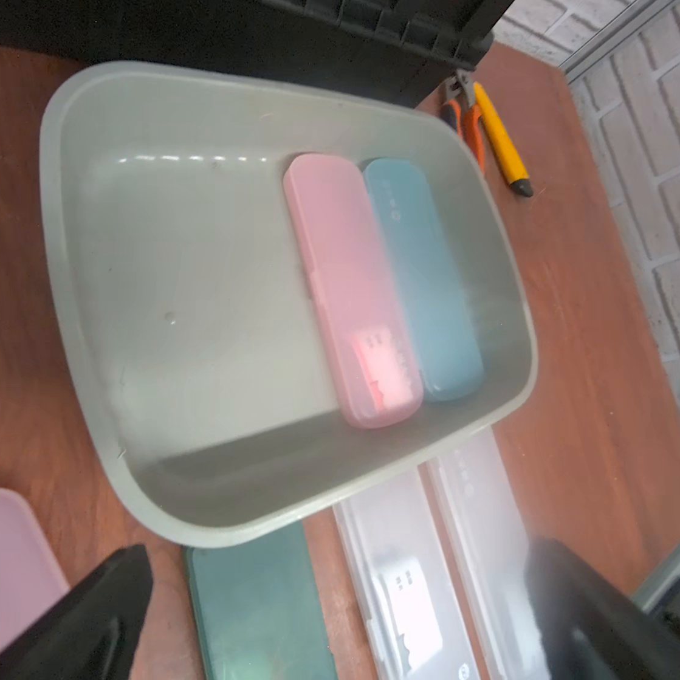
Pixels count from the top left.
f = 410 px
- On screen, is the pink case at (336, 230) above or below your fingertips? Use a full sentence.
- In the picture, the pink case at (336, 230) is above the fingertips.
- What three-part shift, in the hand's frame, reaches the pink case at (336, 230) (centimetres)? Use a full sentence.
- Shift 0.5 centimetres to the left, 0.2 centimetres up and 27.2 centimetres forward.
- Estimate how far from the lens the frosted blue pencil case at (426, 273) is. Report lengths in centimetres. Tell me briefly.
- Around 37.7 centimetres.
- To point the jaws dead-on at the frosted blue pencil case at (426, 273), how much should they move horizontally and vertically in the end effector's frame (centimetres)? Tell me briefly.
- Move 7.7 centimetres to the right and 4.2 centimetres down.
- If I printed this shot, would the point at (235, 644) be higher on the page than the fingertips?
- No.
